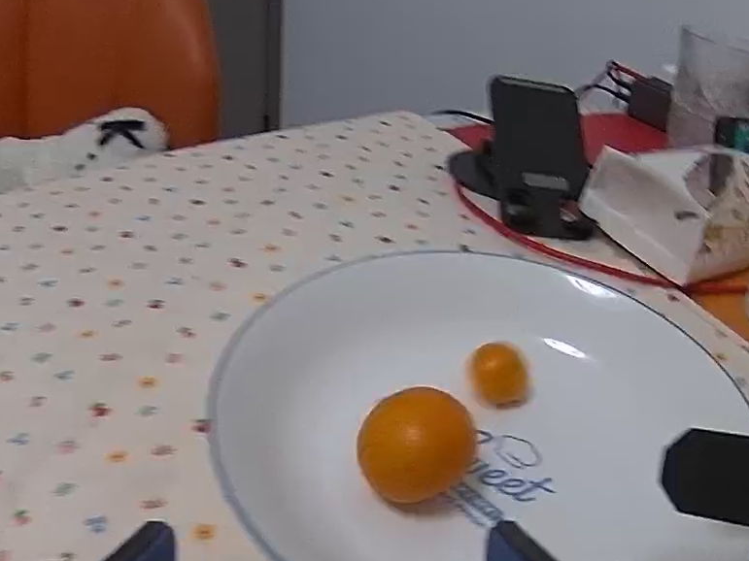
How wide does the hand have to open to take the large orange at (419,436)?
Maybe 40 mm.

Who's closer to the camera, the white plate at (570,462) or the large orange at (419,436)?
Looks like the large orange.

